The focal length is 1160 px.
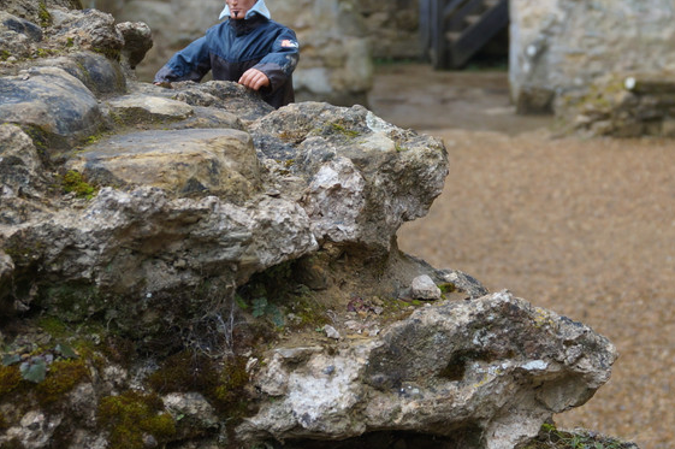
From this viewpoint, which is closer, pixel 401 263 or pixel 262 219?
pixel 262 219

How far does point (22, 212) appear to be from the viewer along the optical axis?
192 centimetres

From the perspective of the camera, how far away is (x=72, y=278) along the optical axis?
6.35 ft

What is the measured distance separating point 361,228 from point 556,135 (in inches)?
343

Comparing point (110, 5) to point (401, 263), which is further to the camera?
point (110, 5)

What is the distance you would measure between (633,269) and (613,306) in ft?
2.26

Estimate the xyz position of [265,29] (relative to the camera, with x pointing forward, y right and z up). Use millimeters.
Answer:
(4181, -253, 692)

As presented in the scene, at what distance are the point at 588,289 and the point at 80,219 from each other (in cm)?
480

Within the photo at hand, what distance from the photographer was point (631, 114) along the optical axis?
1020 cm

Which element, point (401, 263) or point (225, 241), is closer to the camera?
point (225, 241)

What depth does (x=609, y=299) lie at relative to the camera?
242 inches

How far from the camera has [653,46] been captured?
12.1 meters

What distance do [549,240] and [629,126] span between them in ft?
10.7

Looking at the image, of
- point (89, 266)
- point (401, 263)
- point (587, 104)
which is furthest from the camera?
point (587, 104)

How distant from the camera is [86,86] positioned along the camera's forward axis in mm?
2368

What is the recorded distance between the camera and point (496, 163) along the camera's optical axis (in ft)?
31.8

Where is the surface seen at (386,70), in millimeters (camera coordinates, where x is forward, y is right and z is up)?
(16146, 689, 2132)

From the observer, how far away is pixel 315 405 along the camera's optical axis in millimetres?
1946

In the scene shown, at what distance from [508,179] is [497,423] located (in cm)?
699

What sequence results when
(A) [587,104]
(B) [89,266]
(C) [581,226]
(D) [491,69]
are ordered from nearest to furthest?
(B) [89,266], (C) [581,226], (A) [587,104], (D) [491,69]

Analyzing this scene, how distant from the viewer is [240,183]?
212 cm

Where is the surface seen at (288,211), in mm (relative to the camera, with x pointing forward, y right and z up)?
(2067, -85, 23)

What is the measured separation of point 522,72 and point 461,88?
211 cm
